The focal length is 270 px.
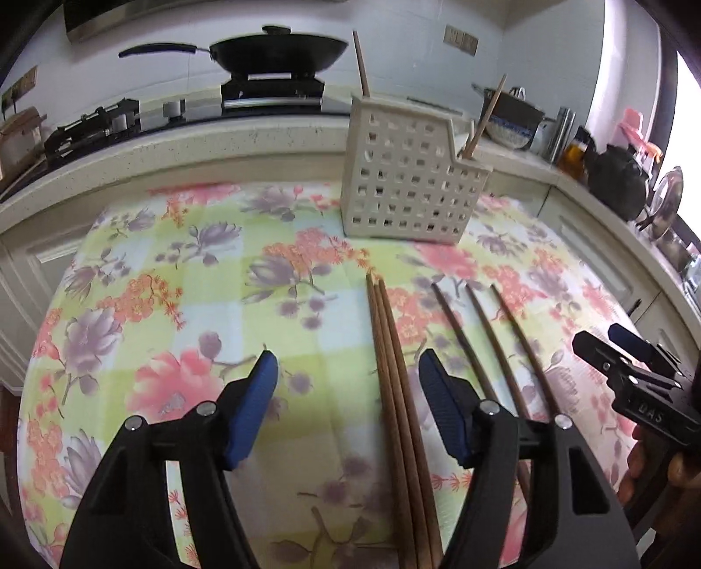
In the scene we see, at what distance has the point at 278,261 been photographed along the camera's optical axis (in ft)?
0.817

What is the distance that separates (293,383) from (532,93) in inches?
49.19

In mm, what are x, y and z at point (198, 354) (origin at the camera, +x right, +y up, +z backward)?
(-108, -47, -168)

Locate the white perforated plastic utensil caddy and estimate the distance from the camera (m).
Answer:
(408,184), 0.248 m

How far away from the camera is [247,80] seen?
1.278ft

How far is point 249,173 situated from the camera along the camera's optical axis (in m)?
0.340

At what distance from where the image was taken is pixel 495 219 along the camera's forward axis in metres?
0.402

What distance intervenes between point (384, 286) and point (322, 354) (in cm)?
8.9

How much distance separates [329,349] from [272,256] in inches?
4.53

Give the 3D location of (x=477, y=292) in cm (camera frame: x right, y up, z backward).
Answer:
(13.2, -0.4, -25.8)

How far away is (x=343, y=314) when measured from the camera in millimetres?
214

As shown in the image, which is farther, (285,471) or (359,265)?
(359,265)

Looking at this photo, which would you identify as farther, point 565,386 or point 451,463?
point 565,386

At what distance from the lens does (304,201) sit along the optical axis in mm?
338

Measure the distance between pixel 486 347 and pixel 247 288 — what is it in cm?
21.1

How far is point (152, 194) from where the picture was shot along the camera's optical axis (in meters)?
0.298

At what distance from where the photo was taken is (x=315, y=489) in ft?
0.391
